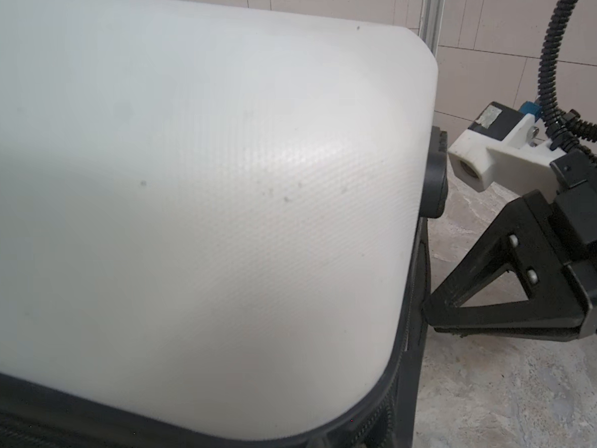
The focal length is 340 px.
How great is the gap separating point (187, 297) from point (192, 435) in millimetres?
40

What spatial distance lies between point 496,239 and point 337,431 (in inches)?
5.66

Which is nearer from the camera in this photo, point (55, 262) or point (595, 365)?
point (55, 262)

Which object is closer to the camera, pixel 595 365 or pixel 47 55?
pixel 47 55

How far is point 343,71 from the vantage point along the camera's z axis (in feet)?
0.282

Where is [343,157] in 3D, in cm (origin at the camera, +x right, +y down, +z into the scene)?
(1.0, -1.3, 7.3)

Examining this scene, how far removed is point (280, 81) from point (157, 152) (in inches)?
1.20

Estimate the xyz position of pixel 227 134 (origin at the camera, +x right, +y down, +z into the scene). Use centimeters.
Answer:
(-1.4, -1.7, 7.7)

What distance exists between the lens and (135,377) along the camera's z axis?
0.305 feet

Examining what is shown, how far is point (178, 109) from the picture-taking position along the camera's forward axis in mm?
82

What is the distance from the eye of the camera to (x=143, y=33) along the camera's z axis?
98mm

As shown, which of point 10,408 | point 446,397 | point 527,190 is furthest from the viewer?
point 446,397

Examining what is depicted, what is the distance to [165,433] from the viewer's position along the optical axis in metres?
0.096

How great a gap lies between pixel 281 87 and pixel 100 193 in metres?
0.045

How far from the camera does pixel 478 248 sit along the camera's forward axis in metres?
0.184

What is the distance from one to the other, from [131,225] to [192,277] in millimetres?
17

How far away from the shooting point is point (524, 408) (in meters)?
0.206

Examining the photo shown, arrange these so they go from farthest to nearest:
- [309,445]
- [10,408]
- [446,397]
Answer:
[446,397] > [10,408] > [309,445]

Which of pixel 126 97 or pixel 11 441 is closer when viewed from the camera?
pixel 126 97

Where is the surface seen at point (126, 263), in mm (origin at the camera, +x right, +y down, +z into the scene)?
(-38, 9, 85)

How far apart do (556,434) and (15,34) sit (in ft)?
1.021

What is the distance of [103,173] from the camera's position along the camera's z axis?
0.267 ft

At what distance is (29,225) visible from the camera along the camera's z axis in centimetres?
9.1
